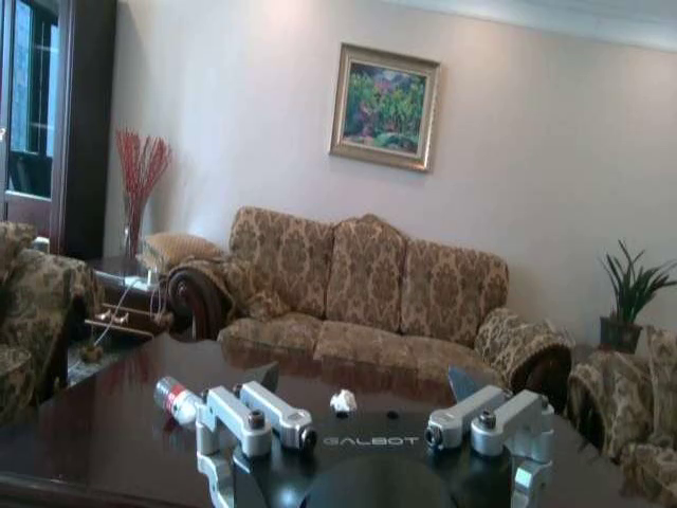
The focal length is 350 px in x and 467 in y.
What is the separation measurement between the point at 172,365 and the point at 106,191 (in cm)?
228.6

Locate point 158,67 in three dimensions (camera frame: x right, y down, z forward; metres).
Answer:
(-1.560, -1.210, 2.867)

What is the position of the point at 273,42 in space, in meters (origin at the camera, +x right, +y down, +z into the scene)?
(-0.582, -1.346, 2.840)

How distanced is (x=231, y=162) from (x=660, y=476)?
298.8 cm

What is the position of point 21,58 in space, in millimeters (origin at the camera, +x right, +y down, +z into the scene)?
(-2371, -1105, 2518)

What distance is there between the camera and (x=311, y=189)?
291.8 centimetres

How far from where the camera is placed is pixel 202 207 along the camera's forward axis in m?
2.939

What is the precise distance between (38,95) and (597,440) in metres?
4.018

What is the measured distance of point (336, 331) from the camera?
226.2 centimetres

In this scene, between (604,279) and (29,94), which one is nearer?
(29,94)

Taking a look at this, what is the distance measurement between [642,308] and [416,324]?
5.806 ft

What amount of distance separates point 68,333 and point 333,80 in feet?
7.310

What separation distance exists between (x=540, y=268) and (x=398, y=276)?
1.276 metres

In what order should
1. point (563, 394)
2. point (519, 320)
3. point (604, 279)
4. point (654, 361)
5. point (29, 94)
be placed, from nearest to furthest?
1. point (654, 361)
2. point (563, 394)
3. point (519, 320)
4. point (29, 94)
5. point (604, 279)

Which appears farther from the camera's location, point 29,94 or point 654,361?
point 29,94

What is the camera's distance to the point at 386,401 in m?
1.297

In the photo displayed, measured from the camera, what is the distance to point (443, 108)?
2855 mm

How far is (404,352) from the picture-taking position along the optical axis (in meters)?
2.067

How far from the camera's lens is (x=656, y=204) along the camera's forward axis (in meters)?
2.859

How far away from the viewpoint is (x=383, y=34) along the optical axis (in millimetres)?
2823

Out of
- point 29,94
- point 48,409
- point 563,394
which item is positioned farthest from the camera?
point 29,94

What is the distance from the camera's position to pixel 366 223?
2709 mm

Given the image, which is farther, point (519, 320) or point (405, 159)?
point (405, 159)
